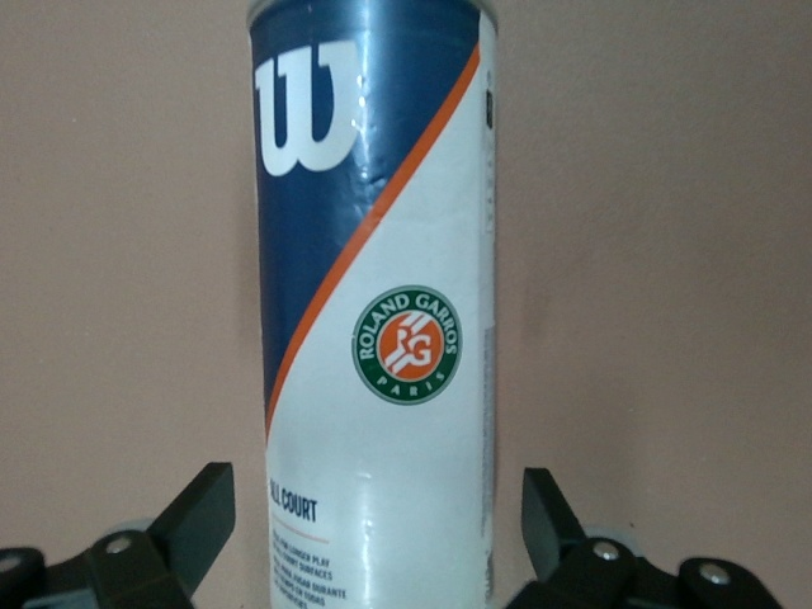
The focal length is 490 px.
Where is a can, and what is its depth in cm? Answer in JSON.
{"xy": [373, 91], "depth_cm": 11.8}
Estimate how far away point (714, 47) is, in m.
0.18
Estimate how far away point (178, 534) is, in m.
0.12
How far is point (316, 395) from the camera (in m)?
0.13
